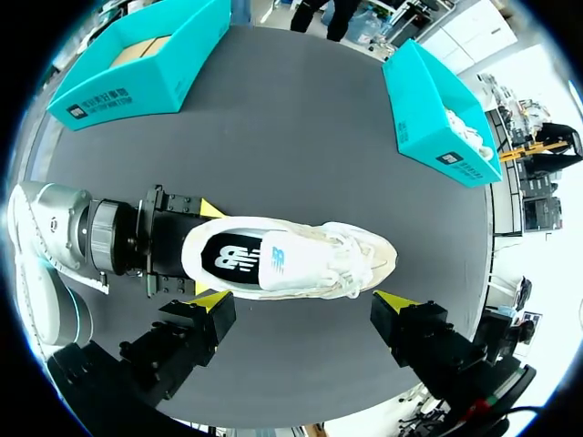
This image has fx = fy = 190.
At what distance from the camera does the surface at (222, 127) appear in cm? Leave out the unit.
25.7

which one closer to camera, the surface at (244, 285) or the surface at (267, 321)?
surface at (244, 285)

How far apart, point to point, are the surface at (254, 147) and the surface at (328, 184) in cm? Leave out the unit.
13.1

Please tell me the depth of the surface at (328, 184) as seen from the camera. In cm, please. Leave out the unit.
30.2

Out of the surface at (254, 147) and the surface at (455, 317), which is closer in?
surface at (254, 147)

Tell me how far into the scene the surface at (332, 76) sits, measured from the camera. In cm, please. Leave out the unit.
31.9

